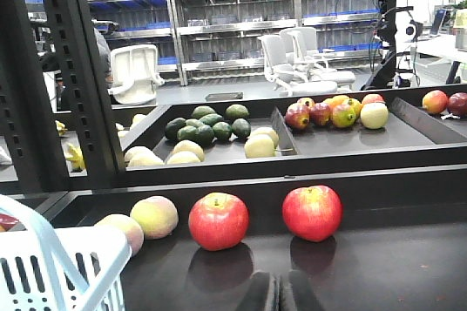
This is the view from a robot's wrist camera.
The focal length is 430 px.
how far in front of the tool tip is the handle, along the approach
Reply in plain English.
Something like 6.9 inches.
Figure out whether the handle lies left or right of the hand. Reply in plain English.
The handle? left.
